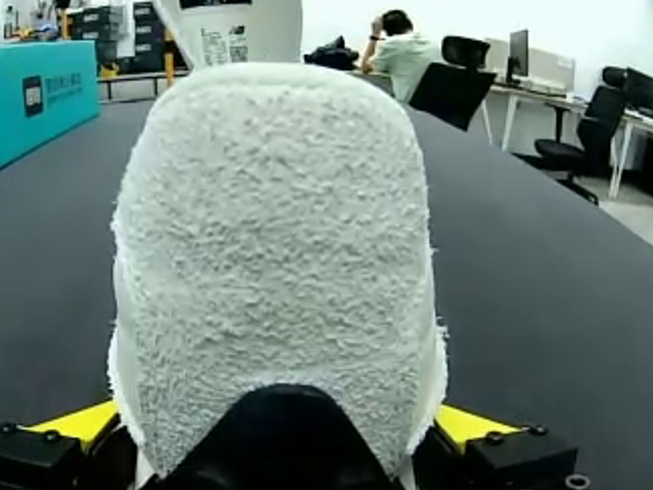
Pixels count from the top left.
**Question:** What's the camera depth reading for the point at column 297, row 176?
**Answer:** 67 mm

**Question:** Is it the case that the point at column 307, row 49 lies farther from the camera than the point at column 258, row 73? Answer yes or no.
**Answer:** yes

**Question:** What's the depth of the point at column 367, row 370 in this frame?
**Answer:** 74 mm

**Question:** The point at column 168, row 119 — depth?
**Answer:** 64 mm

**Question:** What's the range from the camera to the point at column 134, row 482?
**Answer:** 81 mm

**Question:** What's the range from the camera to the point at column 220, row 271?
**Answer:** 68 mm

